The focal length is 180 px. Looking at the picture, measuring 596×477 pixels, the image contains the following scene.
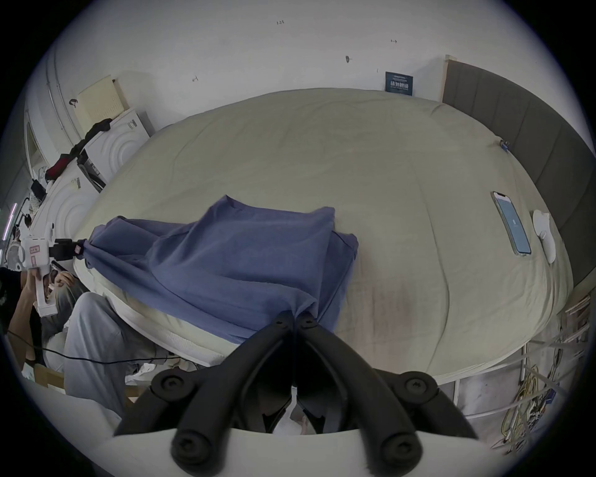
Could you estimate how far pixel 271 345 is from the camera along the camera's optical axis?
0.071 meters

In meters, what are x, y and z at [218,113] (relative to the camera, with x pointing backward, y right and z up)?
(-0.671, -0.390, 0.617)

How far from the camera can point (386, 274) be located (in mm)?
173

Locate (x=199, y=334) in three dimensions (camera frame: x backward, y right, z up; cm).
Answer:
(-16.4, -11.4, -11.1)

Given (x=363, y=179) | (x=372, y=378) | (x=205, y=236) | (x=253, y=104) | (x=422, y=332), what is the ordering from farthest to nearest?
1. (x=253, y=104)
2. (x=363, y=179)
3. (x=205, y=236)
4. (x=422, y=332)
5. (x=372, y=378)

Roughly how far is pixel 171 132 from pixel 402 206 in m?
1.181

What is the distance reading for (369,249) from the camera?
0.629 feet

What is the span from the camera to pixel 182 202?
29.2cm

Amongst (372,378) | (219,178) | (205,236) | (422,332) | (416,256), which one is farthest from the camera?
(219,178)

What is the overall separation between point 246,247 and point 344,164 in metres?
0.215

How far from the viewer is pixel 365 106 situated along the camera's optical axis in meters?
0.454

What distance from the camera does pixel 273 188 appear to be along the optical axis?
0.269 meters

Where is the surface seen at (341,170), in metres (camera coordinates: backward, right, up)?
(-0.271, 0.072, 0.112)

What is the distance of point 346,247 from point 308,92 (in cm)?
87.4

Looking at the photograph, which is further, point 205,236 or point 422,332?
point 205,236

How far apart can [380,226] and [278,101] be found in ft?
2.338

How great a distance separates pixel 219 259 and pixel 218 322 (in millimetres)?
67

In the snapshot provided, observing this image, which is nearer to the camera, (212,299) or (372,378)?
(372,378)

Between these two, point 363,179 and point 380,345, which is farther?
point 363,179

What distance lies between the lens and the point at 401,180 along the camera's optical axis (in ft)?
0.798

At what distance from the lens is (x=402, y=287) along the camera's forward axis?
16.2 centimetres

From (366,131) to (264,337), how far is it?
17.21 inches

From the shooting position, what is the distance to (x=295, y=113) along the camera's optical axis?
45.9 cm
